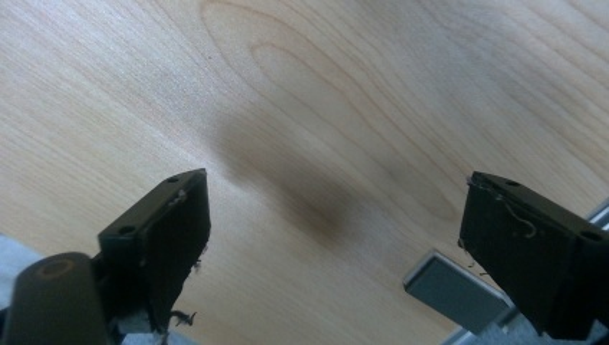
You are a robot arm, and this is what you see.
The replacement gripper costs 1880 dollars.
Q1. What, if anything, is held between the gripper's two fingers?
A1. Nothing is held between the fingers.

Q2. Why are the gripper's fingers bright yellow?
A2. They are not bright yellow; the gripper's fingers are black.

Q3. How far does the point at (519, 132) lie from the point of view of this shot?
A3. Roughly 12.0 centimeters.

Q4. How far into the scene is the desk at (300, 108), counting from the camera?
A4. Looks like 11.7 centimeters.

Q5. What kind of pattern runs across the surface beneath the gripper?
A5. It has a wood grain pattern of curved lines and streaks.

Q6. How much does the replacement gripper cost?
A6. The replacement gripper costs 1880 dollars.

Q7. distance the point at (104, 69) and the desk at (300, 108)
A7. They're about 7.2 centimeters apart.

